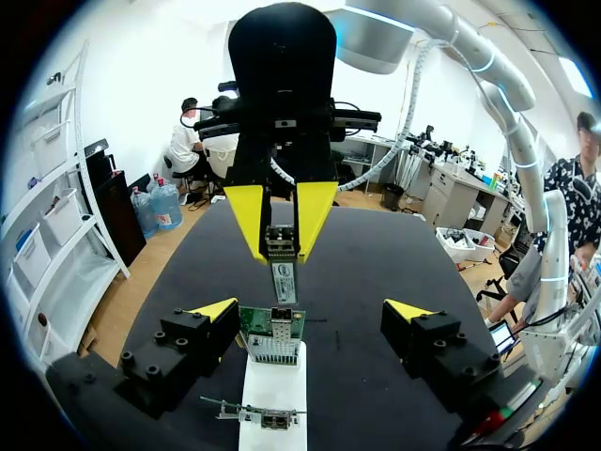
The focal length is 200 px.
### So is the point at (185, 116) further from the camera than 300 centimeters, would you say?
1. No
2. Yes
1. No

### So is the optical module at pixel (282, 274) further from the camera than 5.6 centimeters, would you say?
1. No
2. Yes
2. Yes

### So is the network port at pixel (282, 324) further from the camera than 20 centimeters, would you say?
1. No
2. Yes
1. No

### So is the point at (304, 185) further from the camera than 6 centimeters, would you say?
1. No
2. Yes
2. Yes

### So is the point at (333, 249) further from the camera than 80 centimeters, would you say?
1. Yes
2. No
2. No

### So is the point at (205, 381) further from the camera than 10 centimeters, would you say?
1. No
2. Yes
2. Yes

